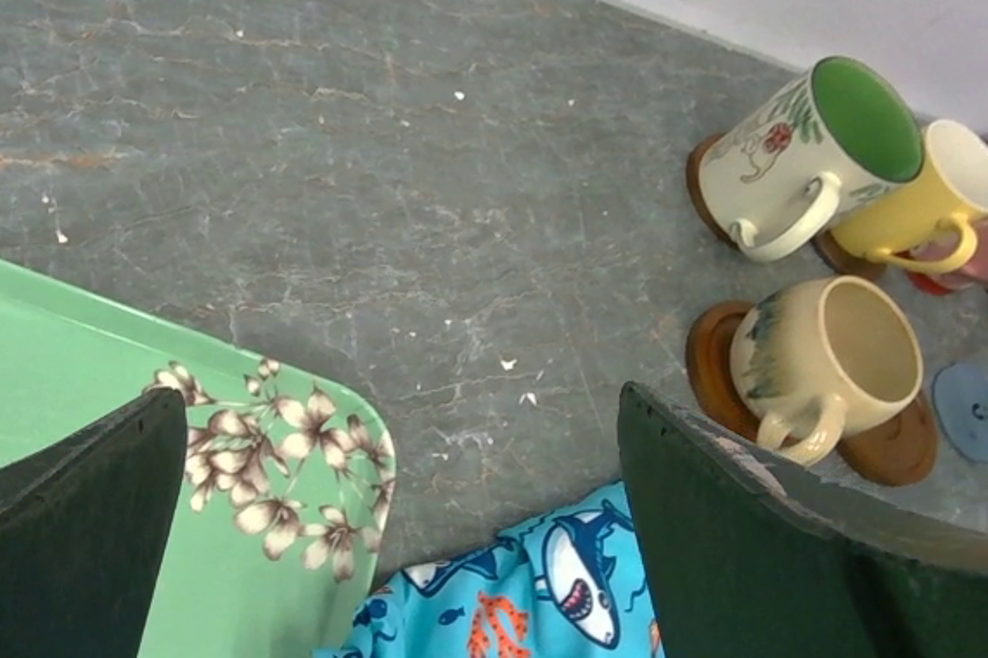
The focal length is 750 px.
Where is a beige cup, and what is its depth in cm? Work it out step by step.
Pixel: (826, 350)
Endpoints: (745, 402), (907, 321)
Span in pixels = sqrt((907 - 745)^2 + (402 - 321)^2) = 181 px
Real span ≈ 11.5 cm
Depth = focal length * real span / span in pixels = 750 * 11.5 / 181 = 47.7 cm
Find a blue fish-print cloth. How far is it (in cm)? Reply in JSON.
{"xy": [506, 636], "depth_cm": 37.5}
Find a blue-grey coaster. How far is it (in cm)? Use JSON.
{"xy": [969, 404], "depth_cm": 61.4}
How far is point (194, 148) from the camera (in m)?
0.45
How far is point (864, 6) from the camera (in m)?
0.68
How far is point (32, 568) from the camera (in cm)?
8.7
